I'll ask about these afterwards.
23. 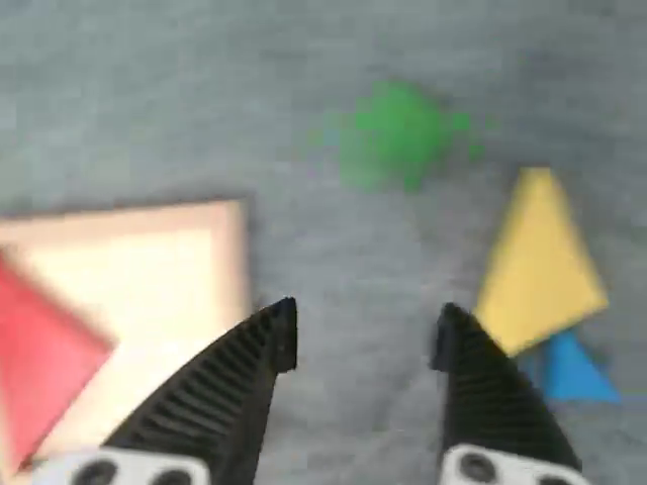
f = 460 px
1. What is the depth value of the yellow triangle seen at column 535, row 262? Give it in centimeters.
20.6 cm
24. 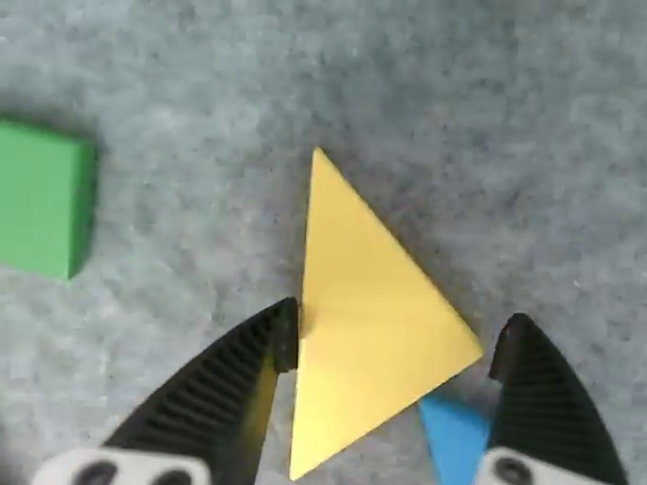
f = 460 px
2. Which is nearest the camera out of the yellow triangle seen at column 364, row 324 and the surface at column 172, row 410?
The surface at column 172, row 410
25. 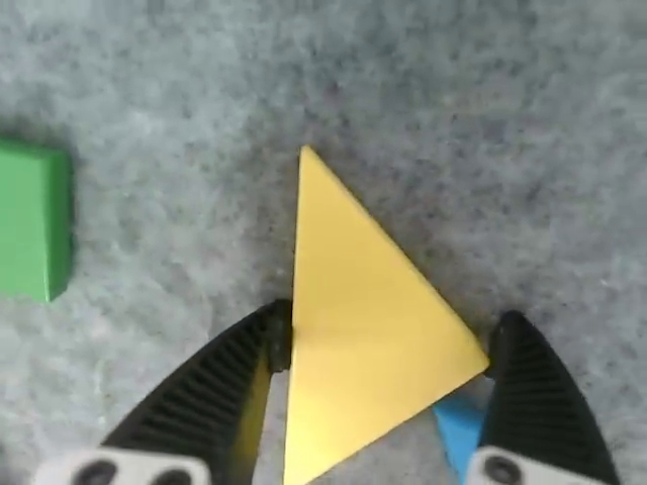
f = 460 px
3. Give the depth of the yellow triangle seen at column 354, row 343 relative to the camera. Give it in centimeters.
11.3 cm
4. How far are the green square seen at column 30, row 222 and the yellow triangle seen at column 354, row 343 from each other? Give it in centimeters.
7.9 cm
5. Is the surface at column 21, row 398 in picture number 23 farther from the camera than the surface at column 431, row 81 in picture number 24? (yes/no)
Yes
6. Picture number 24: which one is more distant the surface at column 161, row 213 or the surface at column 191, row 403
The surface at column 161, row 213
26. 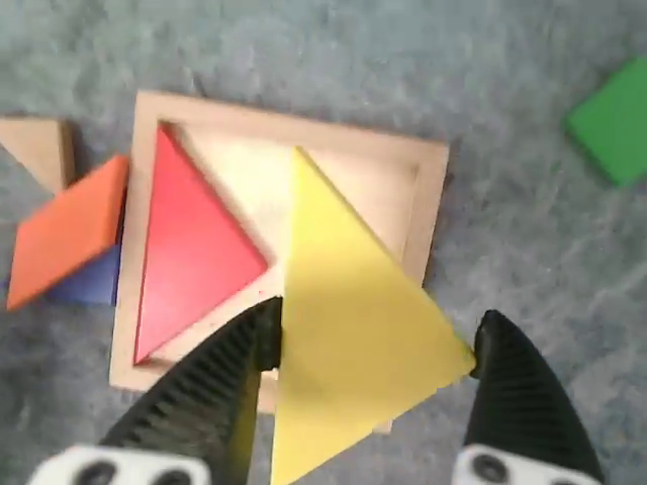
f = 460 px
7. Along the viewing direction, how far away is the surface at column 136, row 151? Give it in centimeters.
18.9 cm
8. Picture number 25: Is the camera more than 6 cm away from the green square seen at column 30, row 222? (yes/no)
Yes
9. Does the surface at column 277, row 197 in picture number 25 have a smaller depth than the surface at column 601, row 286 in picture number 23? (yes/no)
Yes
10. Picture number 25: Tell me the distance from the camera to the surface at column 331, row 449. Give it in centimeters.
12.5 cm
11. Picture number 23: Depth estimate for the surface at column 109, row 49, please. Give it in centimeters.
20.0 cm
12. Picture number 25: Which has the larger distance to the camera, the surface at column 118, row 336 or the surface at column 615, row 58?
The surface at column 118, row 336
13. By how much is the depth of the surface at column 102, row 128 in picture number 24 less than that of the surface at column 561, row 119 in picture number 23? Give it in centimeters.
8.8 cm
